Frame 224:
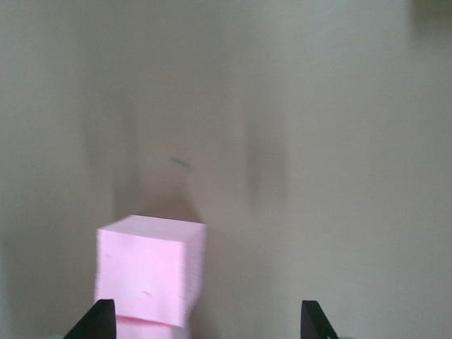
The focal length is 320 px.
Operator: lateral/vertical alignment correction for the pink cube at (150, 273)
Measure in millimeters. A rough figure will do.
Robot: Left: 42 mm, then up: 8 mm
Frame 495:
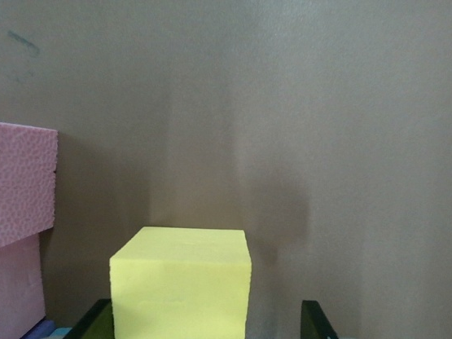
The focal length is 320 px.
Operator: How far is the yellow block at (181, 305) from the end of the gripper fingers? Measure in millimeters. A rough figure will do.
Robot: 30 mm
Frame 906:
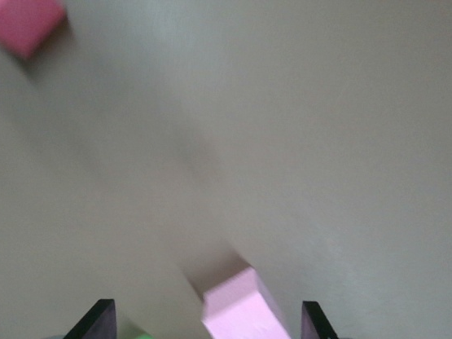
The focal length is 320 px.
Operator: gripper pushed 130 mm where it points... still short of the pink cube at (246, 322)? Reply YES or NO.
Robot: NO
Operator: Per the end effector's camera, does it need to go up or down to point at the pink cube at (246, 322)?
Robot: Down
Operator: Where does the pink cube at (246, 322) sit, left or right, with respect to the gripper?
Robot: Right
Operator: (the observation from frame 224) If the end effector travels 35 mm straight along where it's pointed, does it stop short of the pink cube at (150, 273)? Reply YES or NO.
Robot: YES
